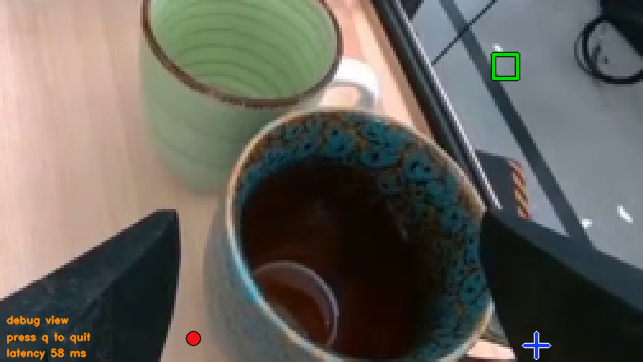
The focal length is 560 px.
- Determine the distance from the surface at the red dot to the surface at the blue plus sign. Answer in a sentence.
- It comes to 207 mm.
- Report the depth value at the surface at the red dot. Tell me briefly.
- Somewhere near 271 mm.
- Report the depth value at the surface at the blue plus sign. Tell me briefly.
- Close to 93 mm.
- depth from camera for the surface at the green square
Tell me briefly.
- 2073 mm from the camera.
